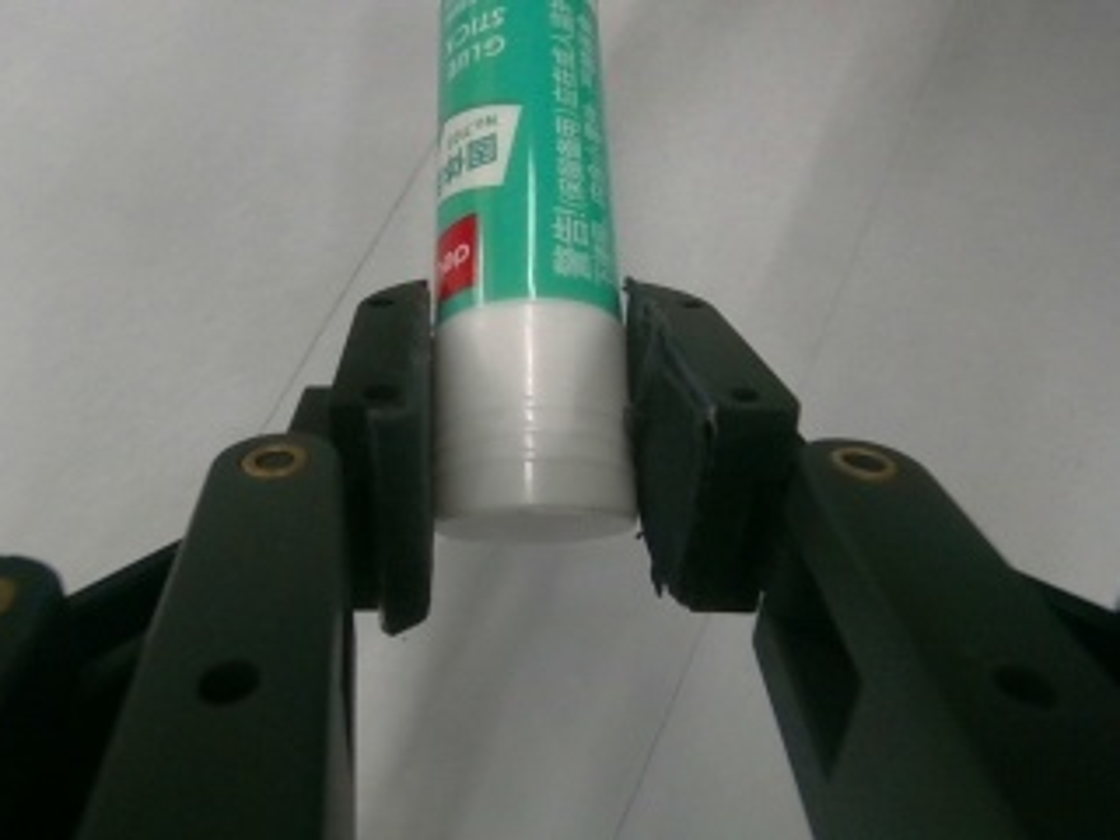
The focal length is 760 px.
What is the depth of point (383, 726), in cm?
13.6
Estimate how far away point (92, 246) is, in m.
0.16
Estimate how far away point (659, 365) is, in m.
0.08
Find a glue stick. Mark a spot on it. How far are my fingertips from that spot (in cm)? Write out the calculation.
Where the fingertips would meet: pixel (509, 387), depth ≈ 10.8 cm
Glue stick: pixel (533, 484), depth ≈ 7.7 cm
Ahead = object depth - fingertip depth = 7.7 - 10.8 = -3.1 cm
Right of the fingertips ≈ 0.1 cm
Down from the fingertips ≈ 1.1 cm
Total distance = √(ahead² + right² + down²) = √((-3.1)² + 0.1² + 1.1²) = 3.3 cm
